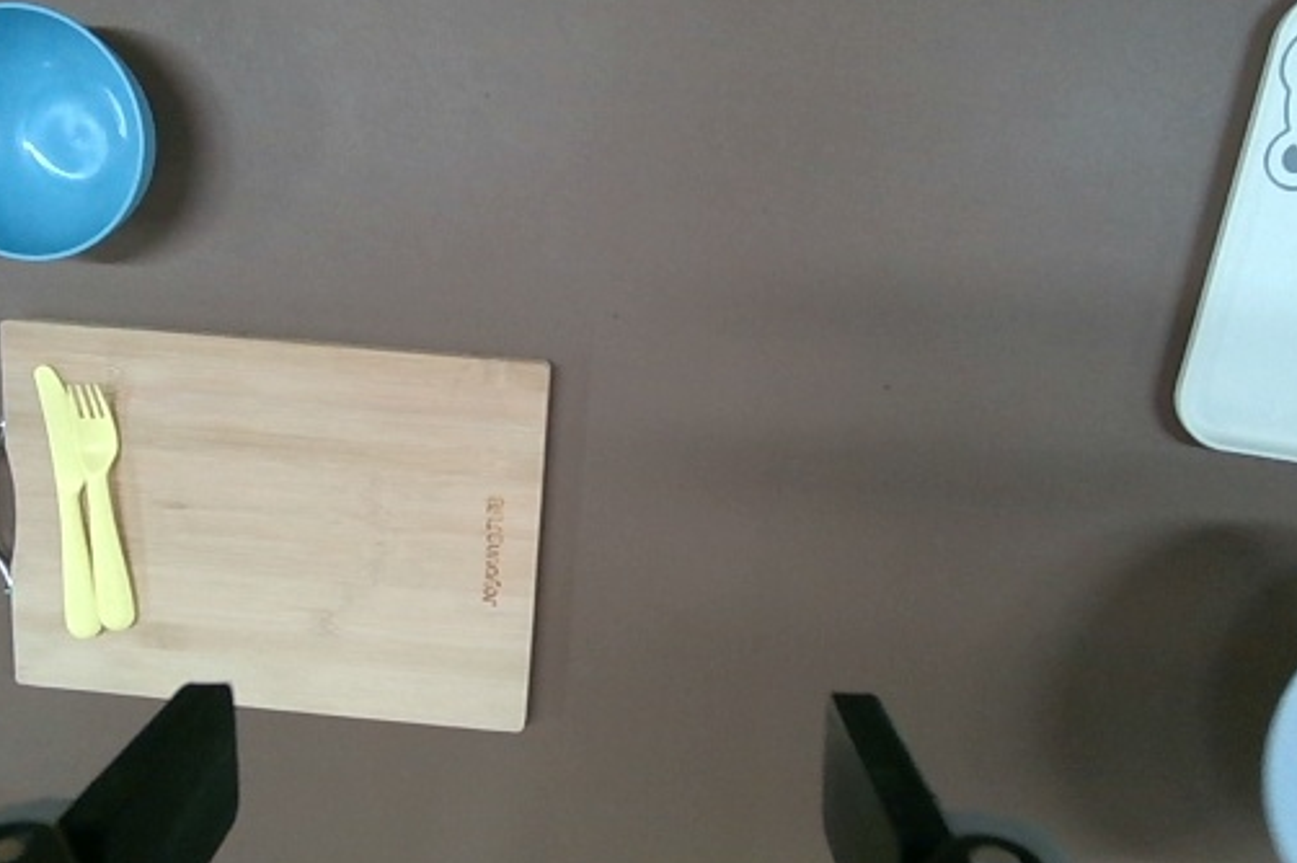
Width across the cutting board at pixel (332,502), please. Report lengths in centimeters. Round it. Number only.
Answer: 32
